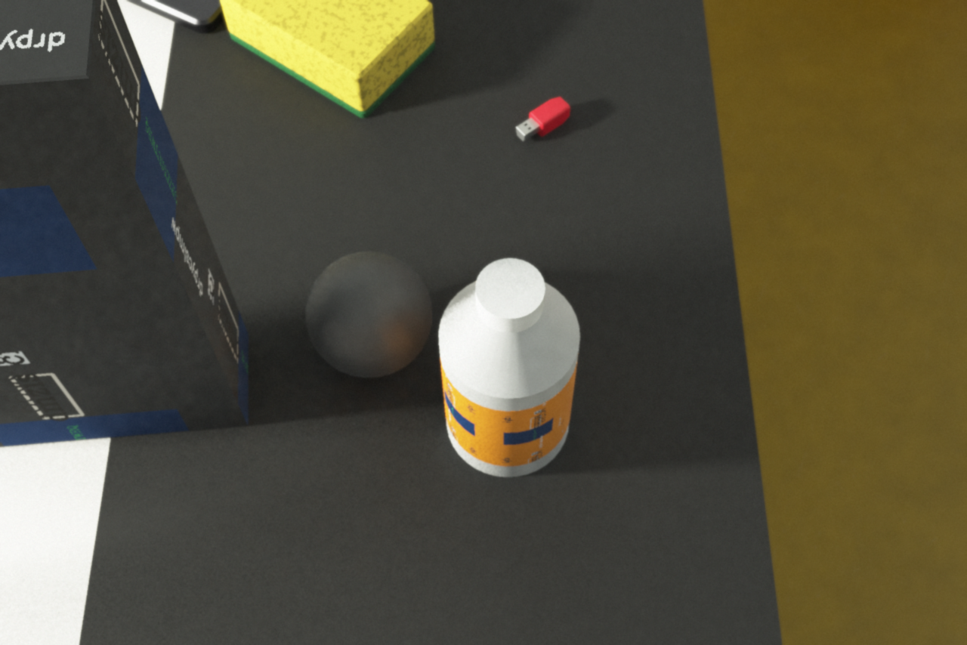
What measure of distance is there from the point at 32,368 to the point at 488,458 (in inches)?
8.79

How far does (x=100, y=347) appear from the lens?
550mm

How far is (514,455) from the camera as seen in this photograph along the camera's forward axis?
600 mm

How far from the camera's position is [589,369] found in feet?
2.148

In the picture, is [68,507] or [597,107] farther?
[597,107]

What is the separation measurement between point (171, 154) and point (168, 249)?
4.6 centimetres

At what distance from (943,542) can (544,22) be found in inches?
36.94

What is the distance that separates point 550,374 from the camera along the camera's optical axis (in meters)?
0.540

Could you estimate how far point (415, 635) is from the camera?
587 millimetres

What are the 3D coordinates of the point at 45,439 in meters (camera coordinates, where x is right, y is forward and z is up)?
(-0.231, 0.633, -0.062)

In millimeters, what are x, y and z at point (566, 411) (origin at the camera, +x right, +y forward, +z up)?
(41, 592, -44)

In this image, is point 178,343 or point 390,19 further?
point 390,19

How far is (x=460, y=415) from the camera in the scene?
58.0 cm

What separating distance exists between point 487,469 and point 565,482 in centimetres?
4.1

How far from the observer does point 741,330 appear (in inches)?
26.19

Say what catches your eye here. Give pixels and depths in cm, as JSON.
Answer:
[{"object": "plug", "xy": [544, 118], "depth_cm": 72.0}]

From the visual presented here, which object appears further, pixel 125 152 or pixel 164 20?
pixel 164 20

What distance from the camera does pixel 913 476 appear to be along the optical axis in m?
1.460
